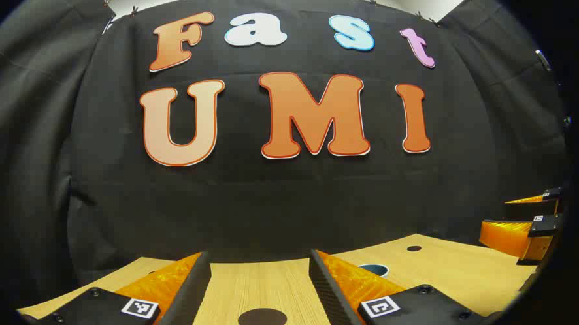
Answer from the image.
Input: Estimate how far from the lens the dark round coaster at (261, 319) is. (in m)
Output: Close to 0.28 m.
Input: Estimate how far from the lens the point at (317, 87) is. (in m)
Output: Close to 0.63 m.
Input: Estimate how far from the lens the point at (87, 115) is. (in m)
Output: Close to 0.49 m.
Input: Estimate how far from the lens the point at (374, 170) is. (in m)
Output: Close to 0.67 m.
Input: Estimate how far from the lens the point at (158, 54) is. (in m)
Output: Close to 0.55 m.
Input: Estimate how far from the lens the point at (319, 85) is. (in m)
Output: Close to 0.63 m.
